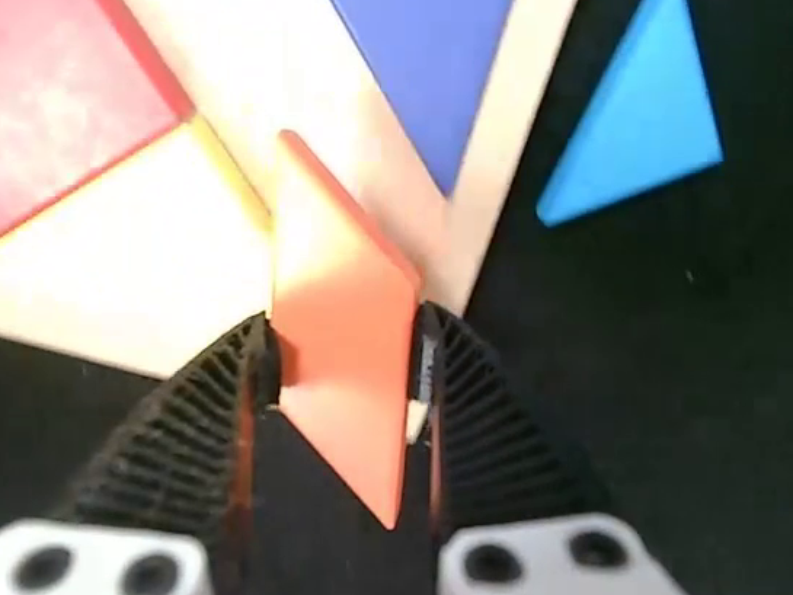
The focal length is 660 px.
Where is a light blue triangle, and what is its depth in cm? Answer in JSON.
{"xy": [636, 102], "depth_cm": 11.8}
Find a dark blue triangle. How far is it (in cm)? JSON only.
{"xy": [418, 8], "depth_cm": 11.8}
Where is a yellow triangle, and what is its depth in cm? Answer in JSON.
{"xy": [106, 271], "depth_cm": 14.6}
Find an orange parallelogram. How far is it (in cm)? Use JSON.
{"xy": [339, 256], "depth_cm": 11.5}
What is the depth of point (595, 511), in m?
0.083
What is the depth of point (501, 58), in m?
0.119
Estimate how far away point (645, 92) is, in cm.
11.7
